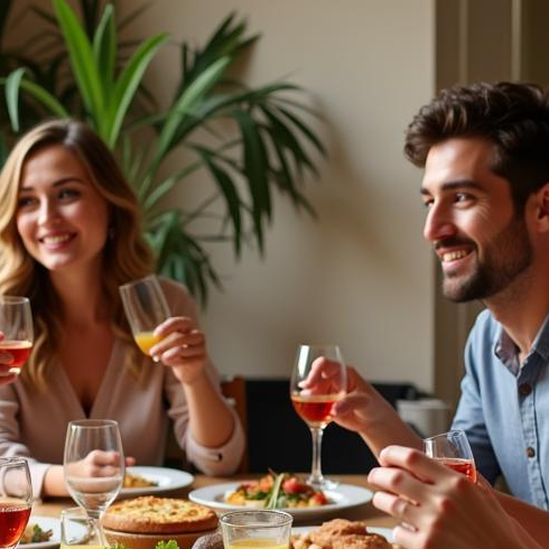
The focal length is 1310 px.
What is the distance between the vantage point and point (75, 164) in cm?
346

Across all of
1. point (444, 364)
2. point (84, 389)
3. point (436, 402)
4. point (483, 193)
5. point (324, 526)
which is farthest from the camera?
point (444, 364)

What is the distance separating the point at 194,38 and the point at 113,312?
5.99 ft

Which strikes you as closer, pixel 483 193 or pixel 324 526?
pixel 324 526

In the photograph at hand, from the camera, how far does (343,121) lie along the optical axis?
16.5 feet

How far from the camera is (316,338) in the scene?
5041 millimetres

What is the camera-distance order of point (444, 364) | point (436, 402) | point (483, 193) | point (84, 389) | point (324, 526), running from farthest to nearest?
point (444, 364) → point (436, 402) → point (84, 389) → point (483, 193) → point (324, 526)

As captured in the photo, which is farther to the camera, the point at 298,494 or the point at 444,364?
the point at 444,364

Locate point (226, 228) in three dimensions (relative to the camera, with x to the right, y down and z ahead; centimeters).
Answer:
(-18, -18, 501)

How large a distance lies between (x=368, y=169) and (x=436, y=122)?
81.5 inches

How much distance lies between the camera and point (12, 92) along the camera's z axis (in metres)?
4.10

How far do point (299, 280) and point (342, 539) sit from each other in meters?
2.85

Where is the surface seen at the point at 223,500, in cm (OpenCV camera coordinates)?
(-11, 47, 271)

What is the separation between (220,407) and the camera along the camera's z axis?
3.23 m

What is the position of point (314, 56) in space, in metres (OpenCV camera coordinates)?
(0.15, -0.82, 5.04)

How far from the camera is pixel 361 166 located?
16.5ft

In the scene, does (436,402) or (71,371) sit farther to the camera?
(436,402)

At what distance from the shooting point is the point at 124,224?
11.8ft

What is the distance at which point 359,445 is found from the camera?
4.08 metres

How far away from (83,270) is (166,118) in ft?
3.83

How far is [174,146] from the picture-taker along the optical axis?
4.64 meters

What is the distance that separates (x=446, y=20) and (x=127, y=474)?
2.82 meters

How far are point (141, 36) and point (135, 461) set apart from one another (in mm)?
2257
